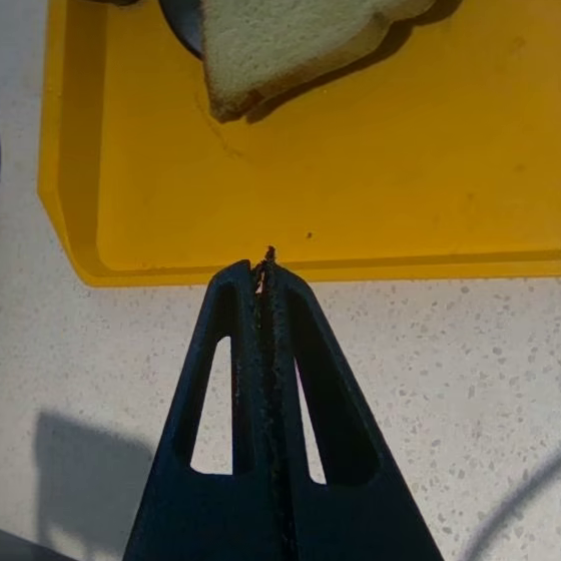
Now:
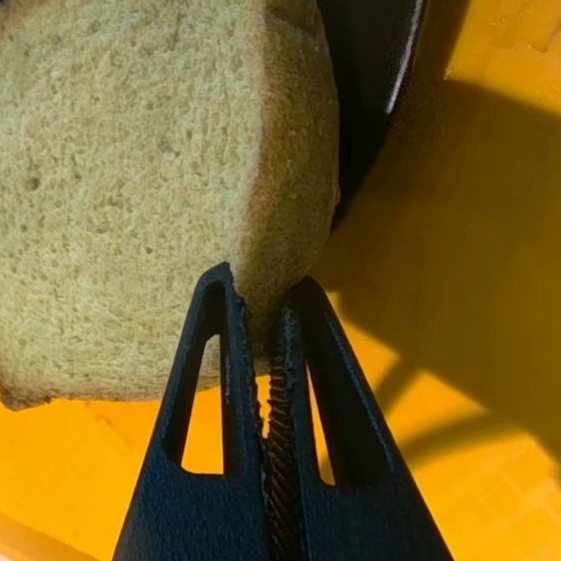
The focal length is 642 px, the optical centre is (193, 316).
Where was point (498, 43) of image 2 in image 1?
out of view
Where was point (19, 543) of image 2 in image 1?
[128, 278]
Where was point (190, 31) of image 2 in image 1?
out of view
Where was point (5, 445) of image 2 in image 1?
[135, 214]
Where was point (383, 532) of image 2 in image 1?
on the gripper
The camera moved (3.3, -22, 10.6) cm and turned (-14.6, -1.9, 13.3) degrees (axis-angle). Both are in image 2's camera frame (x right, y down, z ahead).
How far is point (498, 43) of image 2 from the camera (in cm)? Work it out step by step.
In image 1: out of view, so can't triangulate
Depth ≈ 11.1 cm
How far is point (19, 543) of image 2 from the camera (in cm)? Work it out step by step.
In image 1: (128, 278)
Lens distortion: small
Without the rotation = (128, 278) rotated by (14.6, 1.9, -13.3) degrees = (120, 124)
Parallax in y = 124 − 543 = -419 px
Pixels from centre = 124 − 316 = -192 px
Depth = (focal length × move down − pixels from centre × move ahead) / parallax = (642 × (-22) − (-192) × 10.6) / (-419) = (-14124 − (-2035.2)) / (-419) = -12088.8 / (-419) = 28.9 cm
